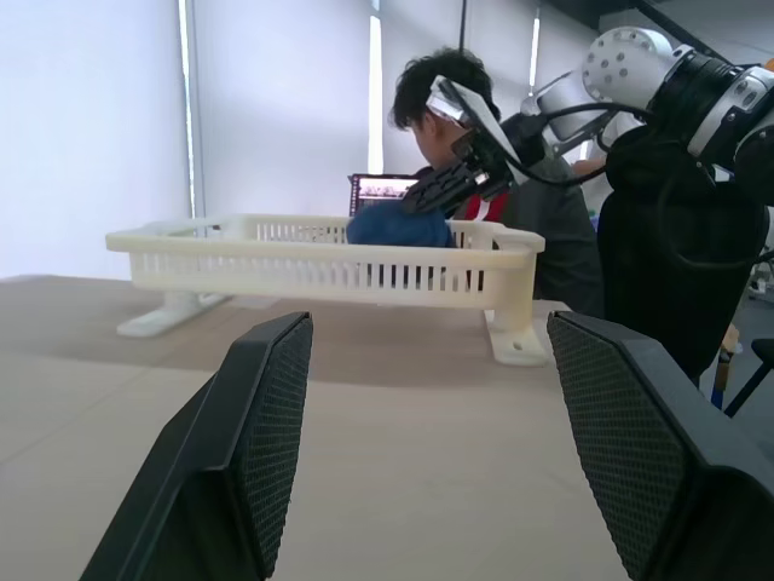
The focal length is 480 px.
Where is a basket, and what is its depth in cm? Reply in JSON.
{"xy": [288, 257], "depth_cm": 36.8}
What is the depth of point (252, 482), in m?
0.064
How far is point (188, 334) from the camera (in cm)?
46.0
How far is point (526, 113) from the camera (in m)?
0.407
